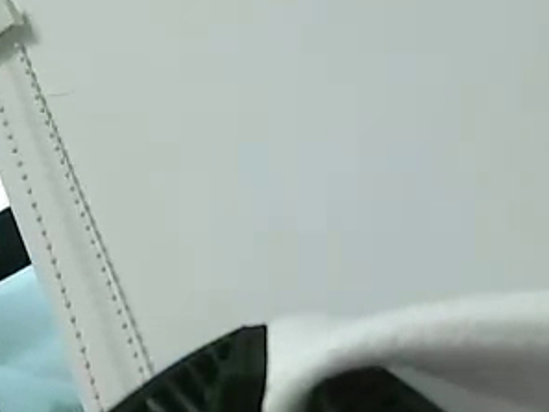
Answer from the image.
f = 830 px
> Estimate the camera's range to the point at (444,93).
It's 0.536m away.
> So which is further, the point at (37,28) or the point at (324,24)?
The point at (37,28) is further away.
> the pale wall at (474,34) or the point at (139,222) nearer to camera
Closer: the pale wall at (474,34)
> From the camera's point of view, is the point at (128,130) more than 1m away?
no
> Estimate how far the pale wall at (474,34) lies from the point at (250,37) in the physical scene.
~0.159m
